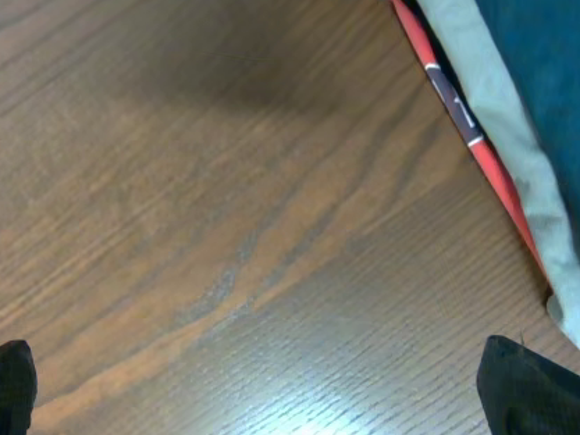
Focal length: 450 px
<question>Estimate, in the real 3D scene, the distance from the spot at x=500, y=168 to the spot at x=337, y=268. [centimeters]</question>
<answer>9.9 cm</answer>
<question>How far is the spot at x=541, y=246 to the spot at x=67, y=132? [centimeters]</question>
<answer>27.4 cm</answer>
<question>Is the spot at x=454, y=67 nearer to the camera than the spot at x=152, y=171, or the other way round?</question>
<answer>the spot at x=454, y=67</answer>
<question>How far back from the lens is the spot at x=541, y=246? [centimeters]</question>
<answer>22.8 cm</answer>
